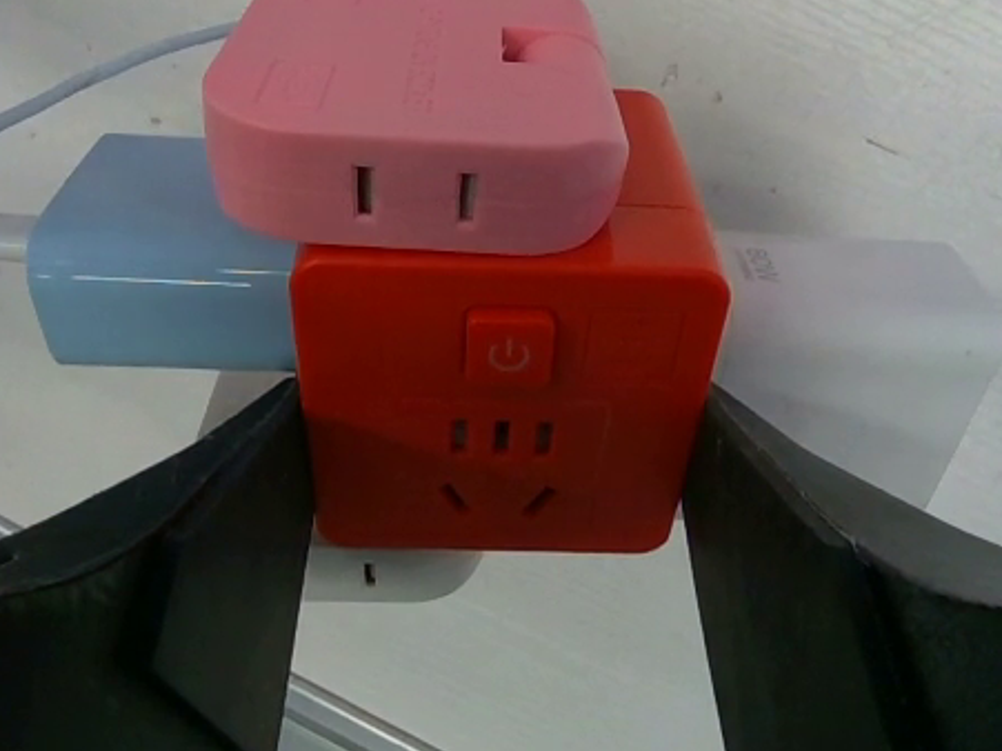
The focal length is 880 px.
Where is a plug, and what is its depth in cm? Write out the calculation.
Position in the image: (394, 107)
Opposite edges: (206, 96), (618, 121)
Apparent size = √((618 − 206)² + (121 − 96)²) = 413 px
True size ≈ 5.1 cm
Distance = focal length × true size / apparent size = 880 × 5.1 / 413 = 10.9 cm
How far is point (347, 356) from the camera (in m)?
0.121
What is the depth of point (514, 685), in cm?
32.5
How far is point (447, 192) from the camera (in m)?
0.108
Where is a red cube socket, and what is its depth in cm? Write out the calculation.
Position in the image: (503, 403)
Opposite edges: (299, 352), (728, 313)
Apparent size = √((728 − 299)² + (352 − 313)²) = 431 px
True size ≈ 5.9 cm
Distance = focal length × true size / apparent size = 880 × 5.9 / 431 = 12.0 cm
